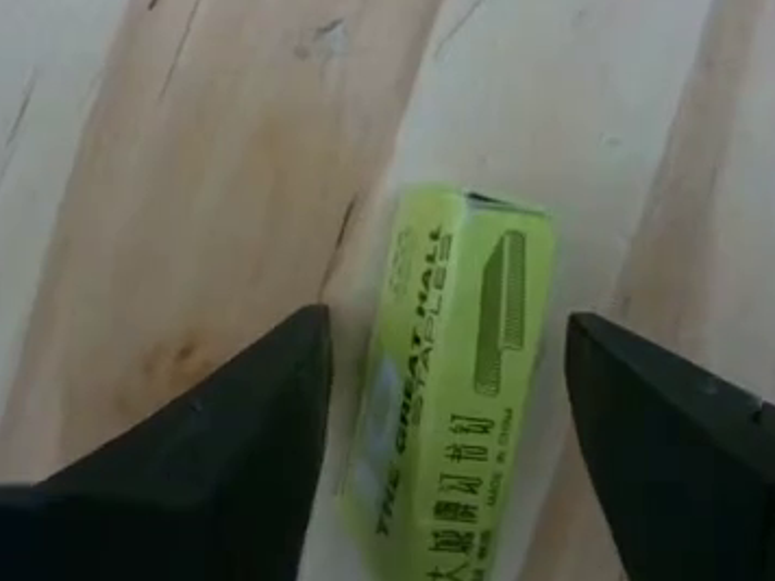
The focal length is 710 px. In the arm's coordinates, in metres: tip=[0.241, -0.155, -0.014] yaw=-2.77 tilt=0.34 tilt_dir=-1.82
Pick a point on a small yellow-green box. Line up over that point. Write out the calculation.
Small yellow-green box: at (458, 397)
Going straight down, the gripper lands at: (450, 341)
Offset right in the image ≈ -0.007 m
Offset up in the image ≈ -0.001 m
Image right, in the arm's axes = (cos(yaw), sin(yaw)) = (cos(-2.77), sin(-2.77)) = (-0.932, -0.363)
Image up, in the arm's axes = (-sin(yaw), cos(yaw)) = (0.363, -0.932)
Move = offset right · image right + offset up · image up = -0.007 · (-0.932, -0.363) + (-0.001) · (0.363, -0.932) = (0.006, 0.003) m
Goal = tip + move = (0.241, -0.155) + (0.006, 0.003) = (0.247, -0.152) m
Distance to move = √(0.006² + 0.003²) = 0.007 m
Lined up already (within 0.02 m)? 0.007 < 0.02, so yes
